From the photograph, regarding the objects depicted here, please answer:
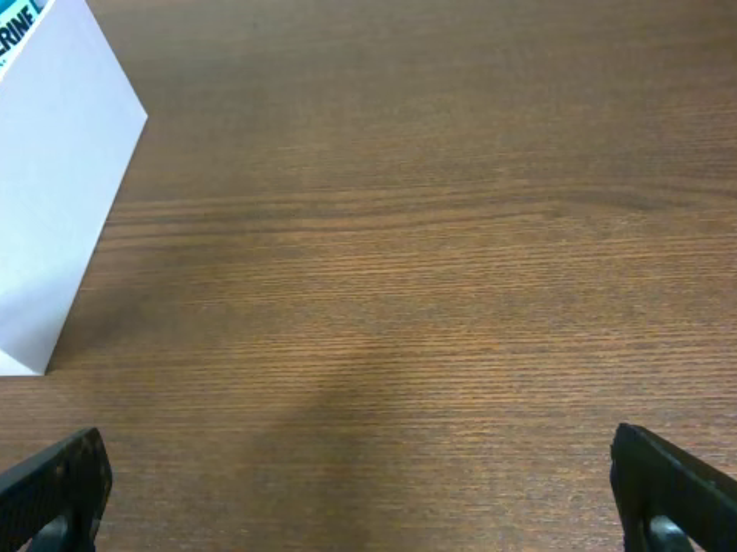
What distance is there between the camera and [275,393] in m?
0.212

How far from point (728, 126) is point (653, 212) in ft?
0.264

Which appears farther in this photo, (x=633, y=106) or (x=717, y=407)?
(x=633, y=106)

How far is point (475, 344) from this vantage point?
216 millimetres

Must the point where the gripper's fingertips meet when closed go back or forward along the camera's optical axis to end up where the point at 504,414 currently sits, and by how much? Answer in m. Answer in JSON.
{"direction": "forward", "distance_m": 0.103}

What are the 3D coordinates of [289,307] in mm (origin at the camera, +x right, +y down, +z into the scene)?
(-38, 15, 235)

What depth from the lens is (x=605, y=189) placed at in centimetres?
25.8

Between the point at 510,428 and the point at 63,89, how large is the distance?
0.263 metres

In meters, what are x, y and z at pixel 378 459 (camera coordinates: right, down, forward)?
(0.004, 0.071, 0.192)

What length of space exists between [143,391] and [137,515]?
52 mm

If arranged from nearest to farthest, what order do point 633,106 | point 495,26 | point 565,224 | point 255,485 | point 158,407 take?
point 255,485, point 158,407, point 565,224, point 633,106, point 495,26

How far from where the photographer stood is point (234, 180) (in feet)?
0.946

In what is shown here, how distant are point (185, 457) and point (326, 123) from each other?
20.8 cm

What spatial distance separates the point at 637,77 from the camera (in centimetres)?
30.6

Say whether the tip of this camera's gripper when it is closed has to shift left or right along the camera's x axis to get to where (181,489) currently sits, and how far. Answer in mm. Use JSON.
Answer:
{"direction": "left", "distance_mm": 69}

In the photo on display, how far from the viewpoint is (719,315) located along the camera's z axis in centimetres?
21.4

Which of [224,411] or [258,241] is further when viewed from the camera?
[258,241]

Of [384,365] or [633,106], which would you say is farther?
[633,106]

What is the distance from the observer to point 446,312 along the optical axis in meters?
0.226

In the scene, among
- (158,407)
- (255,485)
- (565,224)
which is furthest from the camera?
(565,224)

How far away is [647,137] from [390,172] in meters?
0.141

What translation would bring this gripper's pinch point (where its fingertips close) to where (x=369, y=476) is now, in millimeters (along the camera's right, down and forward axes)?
(4, 42, 95)

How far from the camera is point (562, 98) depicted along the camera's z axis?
301 millimetres

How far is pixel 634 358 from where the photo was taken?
0.678 feet

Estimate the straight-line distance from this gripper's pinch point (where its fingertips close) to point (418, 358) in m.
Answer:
0.123

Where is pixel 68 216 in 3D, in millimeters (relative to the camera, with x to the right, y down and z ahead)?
(-152, -30, 244)

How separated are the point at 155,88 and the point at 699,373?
0.365 meters
